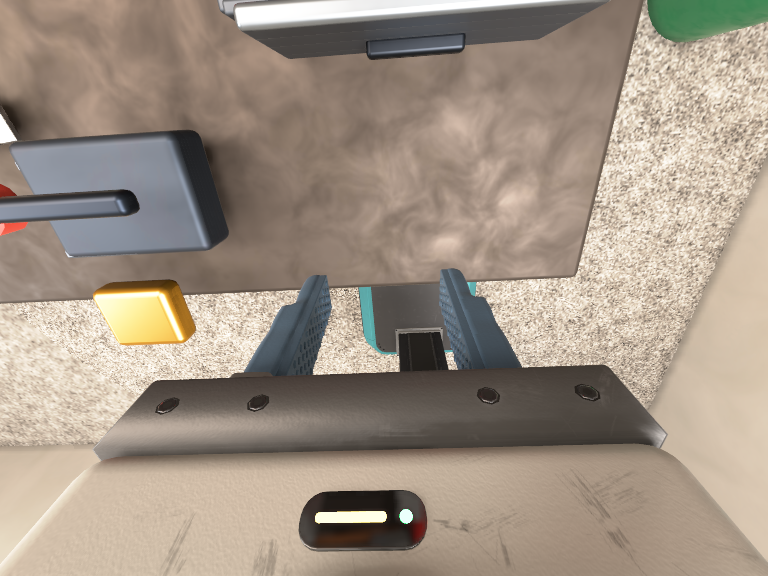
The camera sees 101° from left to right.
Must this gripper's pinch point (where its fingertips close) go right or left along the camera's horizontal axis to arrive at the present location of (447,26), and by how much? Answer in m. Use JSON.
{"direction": "right", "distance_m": 0.045}

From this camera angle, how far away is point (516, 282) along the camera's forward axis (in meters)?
1.431

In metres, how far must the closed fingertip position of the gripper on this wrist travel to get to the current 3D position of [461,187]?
0.308

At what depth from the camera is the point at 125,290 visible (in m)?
0.361

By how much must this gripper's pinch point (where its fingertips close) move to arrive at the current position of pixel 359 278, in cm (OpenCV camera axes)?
(-3.8, -1.5, 32.3)

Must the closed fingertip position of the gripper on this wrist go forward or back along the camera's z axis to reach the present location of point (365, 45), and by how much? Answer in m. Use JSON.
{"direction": "forward", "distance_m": 0.105}

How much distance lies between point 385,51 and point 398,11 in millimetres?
59

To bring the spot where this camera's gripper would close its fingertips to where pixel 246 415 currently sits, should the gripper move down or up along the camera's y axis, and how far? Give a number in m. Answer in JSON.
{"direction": "down", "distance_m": 0.027}

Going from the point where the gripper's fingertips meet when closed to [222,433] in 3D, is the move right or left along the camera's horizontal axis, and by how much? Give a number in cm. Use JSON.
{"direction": "left", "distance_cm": 3.3}

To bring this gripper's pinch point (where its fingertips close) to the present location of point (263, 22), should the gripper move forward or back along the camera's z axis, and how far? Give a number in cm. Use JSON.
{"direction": "forward", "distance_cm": 3.9}

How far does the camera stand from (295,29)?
210 millimetres

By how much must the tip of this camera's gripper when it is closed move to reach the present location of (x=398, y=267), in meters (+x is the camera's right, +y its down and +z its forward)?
(0.022, -0.031, 0.314)

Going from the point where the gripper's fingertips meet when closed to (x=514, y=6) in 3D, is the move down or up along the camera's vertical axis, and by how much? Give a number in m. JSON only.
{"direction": "up", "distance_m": 0.176}

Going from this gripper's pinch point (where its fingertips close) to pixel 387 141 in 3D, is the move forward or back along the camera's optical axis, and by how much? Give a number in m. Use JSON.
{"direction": "forward", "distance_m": 0.233}

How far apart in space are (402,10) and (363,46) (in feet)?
0.278

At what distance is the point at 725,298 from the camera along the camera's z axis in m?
1.341

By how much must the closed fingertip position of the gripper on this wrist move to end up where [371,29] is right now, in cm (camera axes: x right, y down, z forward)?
(-0.9, -18.1, 5.8)

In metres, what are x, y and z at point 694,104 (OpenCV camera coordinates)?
(1.071, -0.633, 1.099)

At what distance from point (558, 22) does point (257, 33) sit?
21.8 centimetres

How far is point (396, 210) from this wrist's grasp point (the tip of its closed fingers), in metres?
0.294
